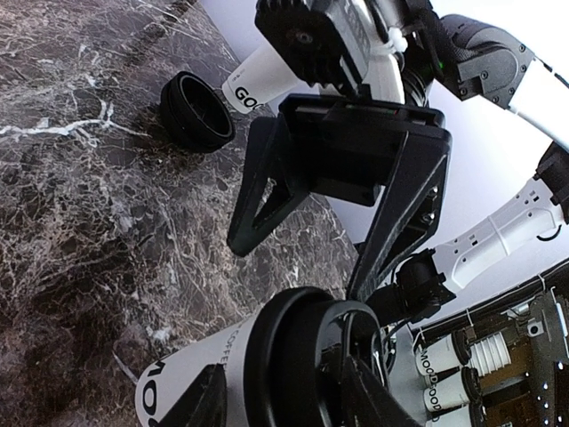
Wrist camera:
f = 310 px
how much distance between gripper fingers and the black lid @ (x=196, y=119)
1) 22.9 cm
2) 11.8 cm
3) 3.1 cm
4) 6.1 cm

1) 22.9 cm

How far ahead along the tool axis is the white paper cup @ (x=263, y=77) from the TCP?
1) 21.7 cm
2) 36.9 cm

2) 36.9 cm

How should I move — left/right, up/down — so the gripper aims at the white paper cup @ (x=263, y=77)?
1) 2.3 cm right; 10.0 cm down
2) 2.3 cm right; 10.0 cm up
3) 2.3 cm left; 10.0 cm down
4) 2.3 cm left; 10.0 cm up

4) 2.3 cm left; 10.0 cm up

